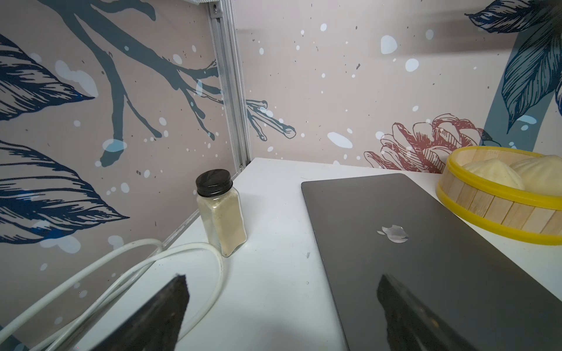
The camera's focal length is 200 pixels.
Operator: How much distance separates the camera from point (462, 105)? Answer in centimeters. Round it.
Robot: ~39 cm
Operator: How far back from the lens is point (79, 274)? Answer in centimeters. Round it.
Robot: ~19 cm
Operator: What's the camera depth reading for point (117, 148)? Answer in centimeters. Round it.
Robot: ~28 cm
Operator: what is distance of point (54, 313) to the camera
Answer in centimeters. Round it.
Robot: ~23 cm
Operator: Please compare point (217, 217) and point (160, 148) and say which is nearer to the camera.
Robot: point (217, 217)
